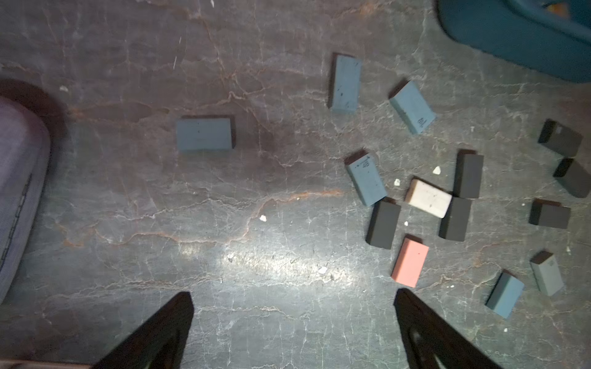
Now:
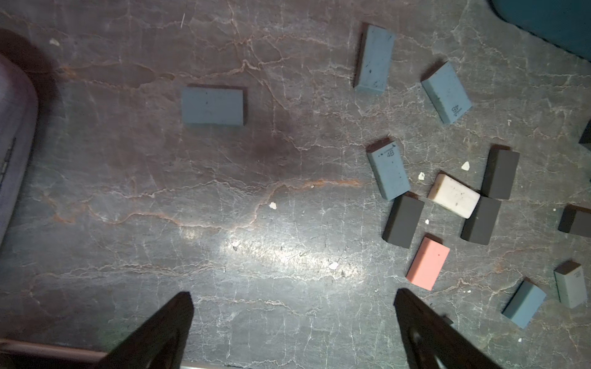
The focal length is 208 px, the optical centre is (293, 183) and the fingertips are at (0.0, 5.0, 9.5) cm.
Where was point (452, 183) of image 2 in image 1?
[425, 187]
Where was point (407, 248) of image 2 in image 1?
[390, 249]
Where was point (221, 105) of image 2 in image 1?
[211, 132]
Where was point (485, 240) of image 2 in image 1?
[461, 237]
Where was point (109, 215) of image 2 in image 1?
[114, 236]
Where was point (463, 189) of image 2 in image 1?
[435, 192]
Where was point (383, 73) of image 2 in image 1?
[353, 94]
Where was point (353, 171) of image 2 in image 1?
[334, 182]
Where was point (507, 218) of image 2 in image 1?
[480, 215]
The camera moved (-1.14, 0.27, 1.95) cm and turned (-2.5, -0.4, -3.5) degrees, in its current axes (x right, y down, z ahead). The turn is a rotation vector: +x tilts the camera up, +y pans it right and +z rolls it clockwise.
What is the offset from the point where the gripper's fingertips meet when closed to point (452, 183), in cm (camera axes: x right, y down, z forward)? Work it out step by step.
Same point in image 1: (425, 187)
Lens distortion: small
Without the rotation = (425, 187) rotated by (2.5, 0.4, 3.5) degrees = (427, 186)
Parallax in x = 427 - 452 = -25 px
Pixels from centre = 427 - 293 = 134 px
Depth = (focal length * move right - pixels from centre * move ahead) / parallax = (208 * (-1.14) - 134 * 1.95) / (-25) = (-237.12 - 261.3) / (-25) = -498.42 / (-25) = 19.9 cm
Right of the camera = (x - centre x) * depth / focal length = (452 - 293) * 19.9 / 208 = 15.2 cm
Down from the camera = (y - centre y) * depth / focal length = (183 - 183) * 19.9 / 208 = 0.0 cm
From the fingertips = (right, down, depth) - fingertips = (15.2, 0.0, 19.9) - (0.0, 5.0, 9.5) = (15.2, -5.0, 10.4) cm
Between the fingers? no
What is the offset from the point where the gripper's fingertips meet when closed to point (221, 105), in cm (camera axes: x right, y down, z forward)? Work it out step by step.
Same point in image 1: (211, 132)
Lens distortion: small
Without the rotation = (211, 132) rotated by (2.5, 0.4, 3.5) degrees = (215, 117)
Parallax in y = 117 - 105 = 12 px
Pixels from centre = 117 - 183 = -66 px
Depth = (focal length * move down - pixels from centre * move ahead) / parallax = (208 * 0.27 - (-66) * 1.95) / 12 = (56.16 - (-128.7)) / 12 = 184.86 / 12 = 15.4 cm
Right of the camera ≈ -5.3 cm
Down from the camera ≈ -5.4 cm
From the fingertips = (right, down, depth) - fingertips = (-5.3, -5.4, 15.4) - (0.0, 5.0, 9.5) = (-5.3, -10.4, 5.9) cm
Between the fingers? no
